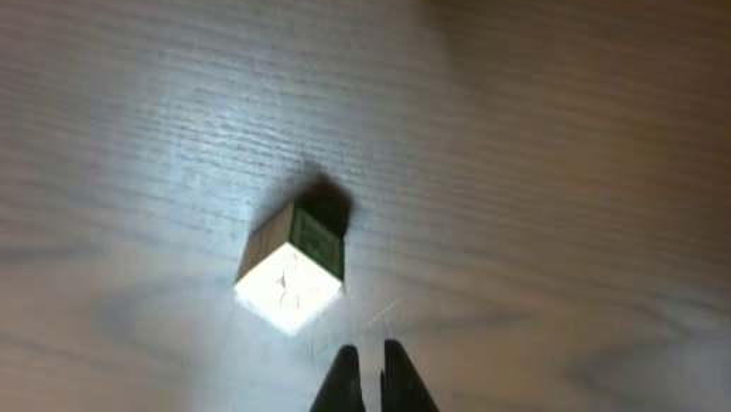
Quick one: depth of pixel (372, 292)? (in centimeters)
20.7
depth from camera for pixel (19, 74)
(in centimeters)
15.6
Is pixel (414, 50) less than 10 cm away from where the picture was taken?
nope
If I'm looking through this camera, how far away is pixel (400, 402)? (in centimeters)
6.7
Guess how far pixel (283, 217) is from the lens. (in centimeters)
17.9
